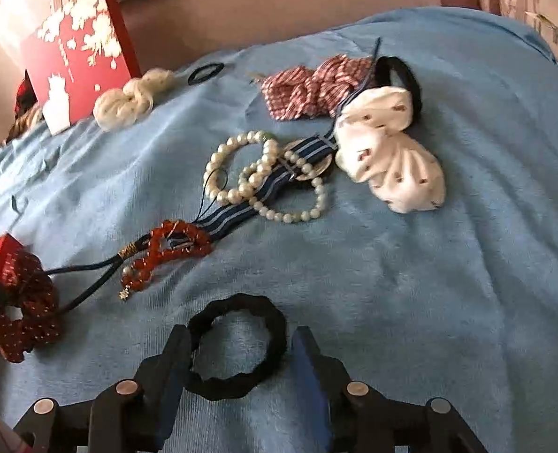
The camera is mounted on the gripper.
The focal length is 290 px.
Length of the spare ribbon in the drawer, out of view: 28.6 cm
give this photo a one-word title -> Accessories
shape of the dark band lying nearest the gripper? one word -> Ring
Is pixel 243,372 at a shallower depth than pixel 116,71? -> yes
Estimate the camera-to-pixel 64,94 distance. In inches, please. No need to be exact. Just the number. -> 15
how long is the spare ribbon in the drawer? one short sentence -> The spare ribbon in the drawer is 28.6 cm long.
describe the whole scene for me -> Hair ties, beaded jewelry and a striped band are spread out on a blue cloth. A red box with a pale floral pattern sits at the upper left, and black gripper fingers come in from the bottom edge.
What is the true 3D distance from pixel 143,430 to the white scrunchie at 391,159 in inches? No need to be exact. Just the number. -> 6
